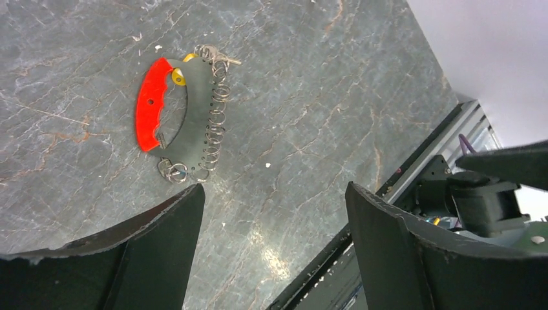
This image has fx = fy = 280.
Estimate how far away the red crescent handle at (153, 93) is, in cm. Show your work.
Actual size ≈ 11.4 cm
Endpoints: (143, 150), (160, 58)
Apparent size = sqrt((160 - 143)^2 + (150 - 58)^2) = 94 px
Distance from the camera = focal length * actual size / apparent size = 280 * 11.4 / 94 = 34.0 cm
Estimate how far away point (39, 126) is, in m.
0.280
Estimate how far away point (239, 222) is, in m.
0.360
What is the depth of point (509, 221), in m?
0.372
